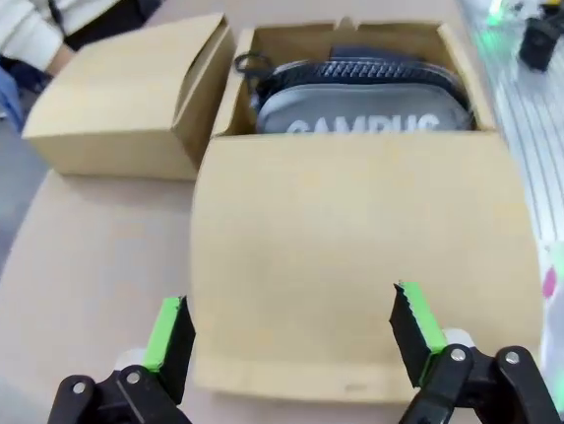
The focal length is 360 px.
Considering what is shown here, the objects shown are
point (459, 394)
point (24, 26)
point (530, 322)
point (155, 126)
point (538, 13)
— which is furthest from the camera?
point (538, 13)

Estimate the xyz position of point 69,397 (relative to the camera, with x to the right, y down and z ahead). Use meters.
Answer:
(-0.058, 0.051, 0.077)

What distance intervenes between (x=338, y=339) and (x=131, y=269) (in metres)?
0.232

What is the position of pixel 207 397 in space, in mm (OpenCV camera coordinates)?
(-62, 157, 269)

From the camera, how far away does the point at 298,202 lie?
249 mm

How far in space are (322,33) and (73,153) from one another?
0.328m

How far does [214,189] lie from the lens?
266mm

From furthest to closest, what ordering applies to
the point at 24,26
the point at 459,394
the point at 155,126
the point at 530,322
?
1. the point at 24,26
2. the point at 155,126
3. the point at 530,322
4. the point at 459,394

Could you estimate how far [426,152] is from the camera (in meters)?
0.250

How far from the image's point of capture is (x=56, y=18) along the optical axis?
0.549 meters

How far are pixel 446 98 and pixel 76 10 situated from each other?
2.312ft

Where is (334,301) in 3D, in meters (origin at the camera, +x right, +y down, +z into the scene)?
(0.033, 0.056, 0.217)

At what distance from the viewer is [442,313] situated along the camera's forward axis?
7.72 inches

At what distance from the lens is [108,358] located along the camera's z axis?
0.975 feet

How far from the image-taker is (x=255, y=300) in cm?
23.3

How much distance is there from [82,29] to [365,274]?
0.745 m

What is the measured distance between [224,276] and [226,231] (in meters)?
0.032

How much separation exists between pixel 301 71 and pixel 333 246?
170 mm

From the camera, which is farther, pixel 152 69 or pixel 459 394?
pixel 152 69

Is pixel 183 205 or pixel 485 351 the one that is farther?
pixel 183 205

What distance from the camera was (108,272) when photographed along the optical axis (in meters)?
0.344

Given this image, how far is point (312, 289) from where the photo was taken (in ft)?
0.733

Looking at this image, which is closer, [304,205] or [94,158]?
[304,205]
